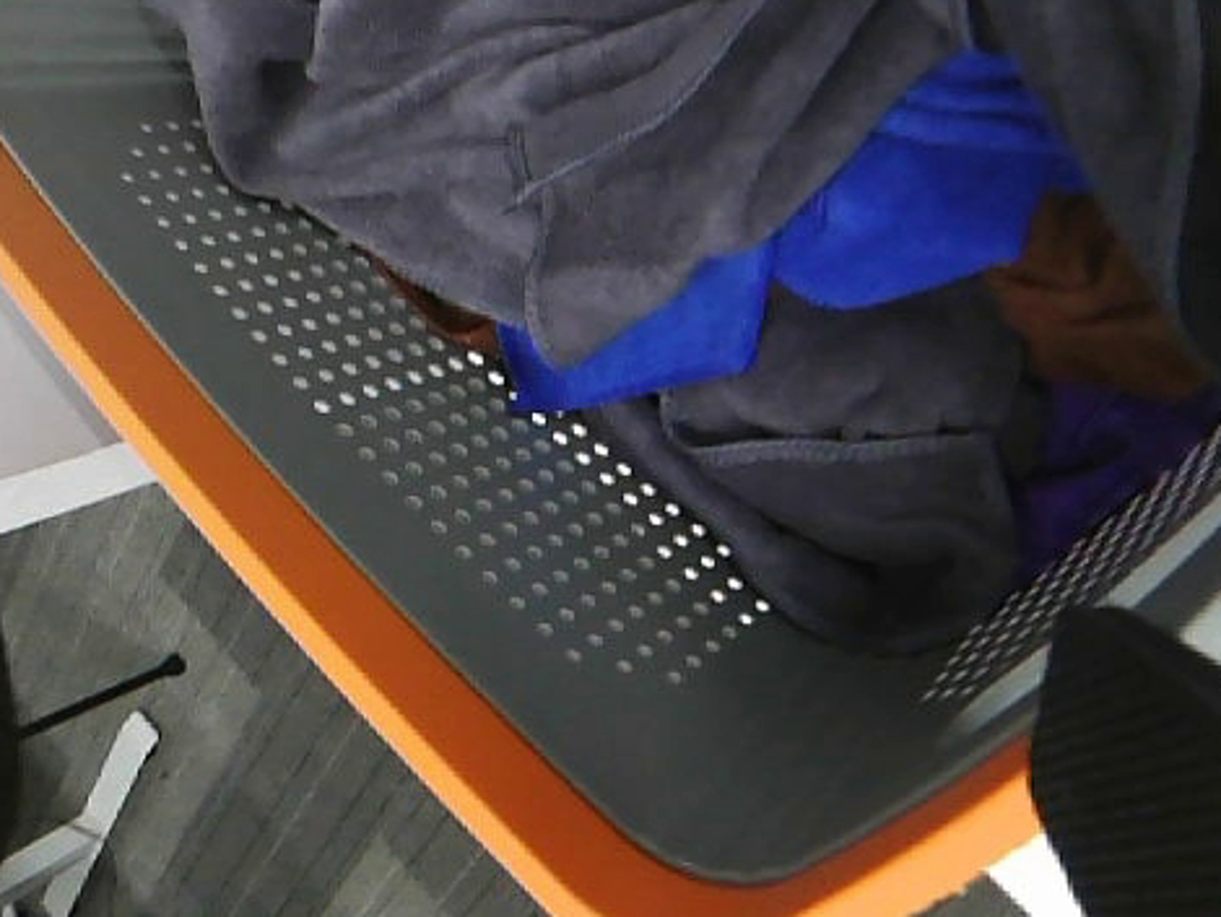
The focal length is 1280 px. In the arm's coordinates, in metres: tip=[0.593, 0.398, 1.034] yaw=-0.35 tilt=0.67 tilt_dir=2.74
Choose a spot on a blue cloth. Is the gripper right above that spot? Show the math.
Blue cloth: pixel (910, 190)
Spot straight below the gripper: (1133, 267)
Gap right in the picture ≈ -0.062 m
Gap up in the picture ≈ 0.005 m
Picture right, in the arm's axes = (cos(yaw), sin(yaw)) = (cos(-0.35), sin(-0.35)) = (0.939, -0.343)
Picture up, in the arm's axes = (-sin(yaw), cos(yaw)) = (0.343, 0.939)
Move = gap right · picture right + gap up · picture up = -0.062 · (0.939, -0.343) + 0.005 · (0.343, 0.939) = (-0.057, 0.026) m
New position = tip + move = (0.593, 0.398) + (-0.057, 0.026) = (0.536, 0.424) m
Distance to move = √((-0.057)² + 0.026²) = 0.063 m
Lined up (within 0.02 m)? 0.063 ≥ 0.02, so no
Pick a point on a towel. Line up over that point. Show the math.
Towel: pixel (611, 35)
Spot straight below the gripper: (1133, 267)
Gap right in the picture ≈ -0.140 m
Gap up in the picture ≈ 0.040 m
Picture right, in the arm's axes = (cos(yaw), sin(yaw)) = (cos(-0.35), sin(-0.35)) = (0.939, -0.343)
Picture up, in the arm's axes = (-sin(yaw), cos(yaw)) = (0.343, 0.939)
Move = gap right · picture right + gap up · picture up = -0.140 · (0.939, -0.343) + 0.040 · (0.343, 0.939) = (-0.118, 0.086) m
New position = tip + move = (0.593, 0.398) + (-0.118, 0.086) = (0.475, 0.484) m
Distance to move = √((-0.118)² + 0.086²) = 0.146 m
Already lined up (within 0.02 m)? 0.146 ≥ 0.02, so no
